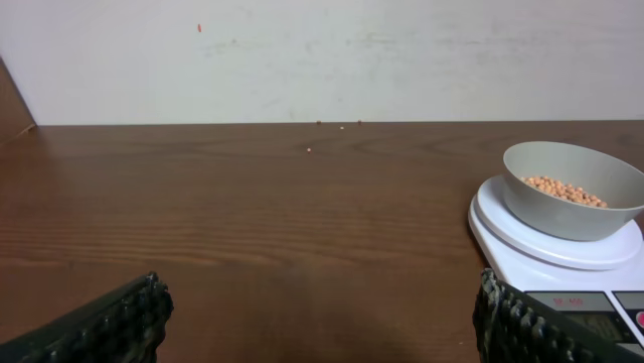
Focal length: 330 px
How far are the pincers' tips from the bowl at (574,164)? (in m) Answer in a sentence. The distance from the fingertips to the bowl is 0.364 m.
Give me the fingertip distance to the white scale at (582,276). (in m) Answer in a sentence. The straight-line distance between the gripper tips and the white scale is 0.287 m.
